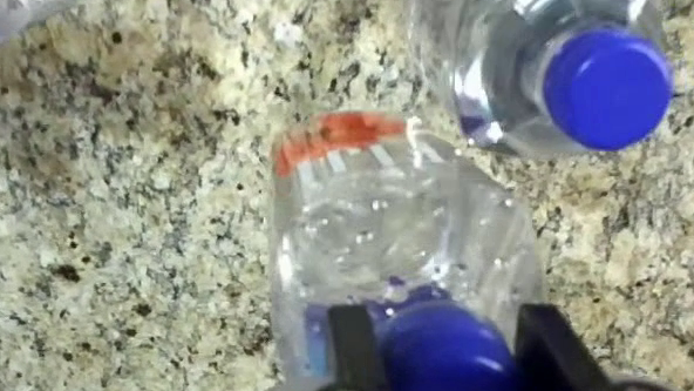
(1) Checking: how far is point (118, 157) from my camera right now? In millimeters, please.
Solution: 410 mm
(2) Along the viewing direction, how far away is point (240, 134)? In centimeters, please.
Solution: 41.1 cm
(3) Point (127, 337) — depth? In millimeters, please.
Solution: 440 mm
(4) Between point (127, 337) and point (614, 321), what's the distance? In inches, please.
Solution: 10.1 in
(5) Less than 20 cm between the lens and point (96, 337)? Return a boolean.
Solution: False
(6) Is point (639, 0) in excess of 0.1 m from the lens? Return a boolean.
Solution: True
